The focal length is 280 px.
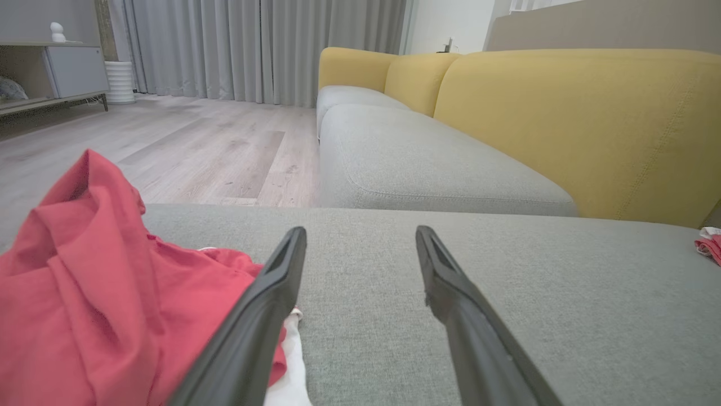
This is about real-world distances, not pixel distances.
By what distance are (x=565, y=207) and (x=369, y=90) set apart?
200.0cm

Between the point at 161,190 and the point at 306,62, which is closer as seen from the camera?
the point at 161,190

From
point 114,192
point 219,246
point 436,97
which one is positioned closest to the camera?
point 114,192

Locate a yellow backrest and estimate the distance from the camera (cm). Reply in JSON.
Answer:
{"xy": [563, 124], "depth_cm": 71.8}

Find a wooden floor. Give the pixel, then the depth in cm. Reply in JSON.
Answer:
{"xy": [197, 147], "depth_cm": 164.4}

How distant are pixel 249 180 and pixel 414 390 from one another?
1295 millimetres

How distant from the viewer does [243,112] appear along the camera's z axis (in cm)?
271.0

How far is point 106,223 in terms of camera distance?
145 millimetres

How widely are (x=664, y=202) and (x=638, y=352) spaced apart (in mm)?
605

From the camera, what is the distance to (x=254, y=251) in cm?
25.6

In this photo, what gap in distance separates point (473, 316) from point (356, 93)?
210.8 cm

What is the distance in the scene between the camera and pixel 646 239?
37.2 cm

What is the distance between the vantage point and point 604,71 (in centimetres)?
63.1

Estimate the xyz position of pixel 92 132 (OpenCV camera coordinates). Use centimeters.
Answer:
(-171.0, -53.1, 166.6)

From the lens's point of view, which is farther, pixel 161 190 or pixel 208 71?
pixel 208 71

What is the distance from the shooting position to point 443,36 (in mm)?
2127

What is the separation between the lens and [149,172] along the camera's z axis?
1256 millimetres

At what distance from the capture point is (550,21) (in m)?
1.146

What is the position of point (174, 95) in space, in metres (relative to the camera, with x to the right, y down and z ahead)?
(-2.176, -1.401, 3.127)
